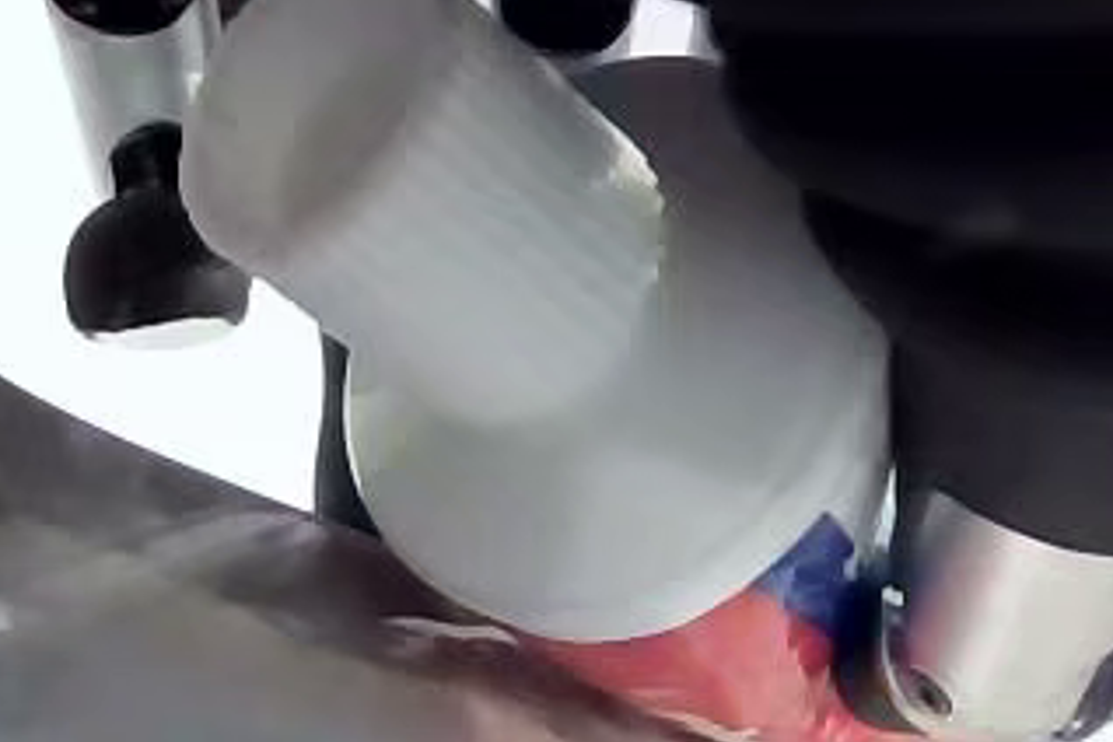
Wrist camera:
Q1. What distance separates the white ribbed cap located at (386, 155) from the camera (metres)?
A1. It's 0.047 m away.

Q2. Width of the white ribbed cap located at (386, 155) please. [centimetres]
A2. Around 1.6 cm across.

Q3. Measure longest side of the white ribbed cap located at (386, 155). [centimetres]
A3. Roughly 2.5 cm at its longest.

